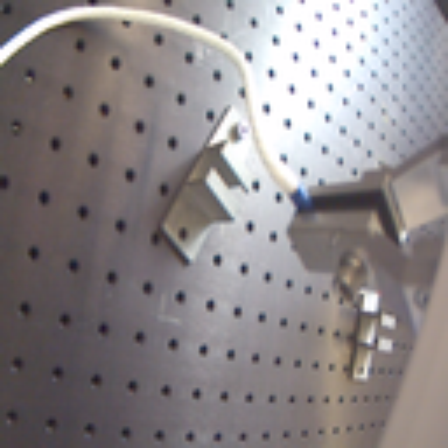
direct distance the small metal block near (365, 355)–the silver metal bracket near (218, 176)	23.6 cm
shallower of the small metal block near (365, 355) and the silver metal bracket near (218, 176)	The silver metal bracket
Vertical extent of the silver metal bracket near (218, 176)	3.5 cm
